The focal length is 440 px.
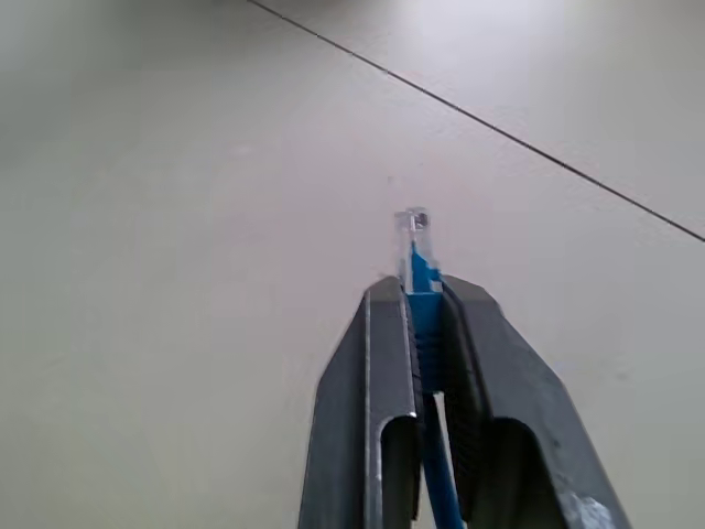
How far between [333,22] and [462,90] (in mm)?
91

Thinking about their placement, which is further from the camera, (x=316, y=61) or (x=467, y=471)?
(x=316, y=61)

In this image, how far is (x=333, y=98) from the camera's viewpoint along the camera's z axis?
0.752 ft

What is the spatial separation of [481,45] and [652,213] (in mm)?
130

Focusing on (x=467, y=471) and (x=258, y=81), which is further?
(x=258, y=81)

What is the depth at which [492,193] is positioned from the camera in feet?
0.66

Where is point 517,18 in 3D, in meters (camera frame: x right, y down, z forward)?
(0.103, -0.149, 0.260)

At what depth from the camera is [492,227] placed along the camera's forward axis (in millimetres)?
192

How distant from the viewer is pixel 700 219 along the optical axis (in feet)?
0.64

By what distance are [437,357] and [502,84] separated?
203mm

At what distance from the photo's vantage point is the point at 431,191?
20.1 centimetres

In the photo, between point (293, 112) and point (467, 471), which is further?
point (293, 112)

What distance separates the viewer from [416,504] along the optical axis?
0.07m

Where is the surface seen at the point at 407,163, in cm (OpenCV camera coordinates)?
(2.9, -4.8, 20.9)

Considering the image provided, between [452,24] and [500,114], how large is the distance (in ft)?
0.24

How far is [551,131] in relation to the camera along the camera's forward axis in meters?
0.22

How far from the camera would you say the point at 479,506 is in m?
0.07

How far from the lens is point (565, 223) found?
194 mm

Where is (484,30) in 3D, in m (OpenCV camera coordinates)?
(0.081, -0.138, 0.255)

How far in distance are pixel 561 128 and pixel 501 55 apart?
5.9cm

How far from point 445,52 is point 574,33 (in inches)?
3.16
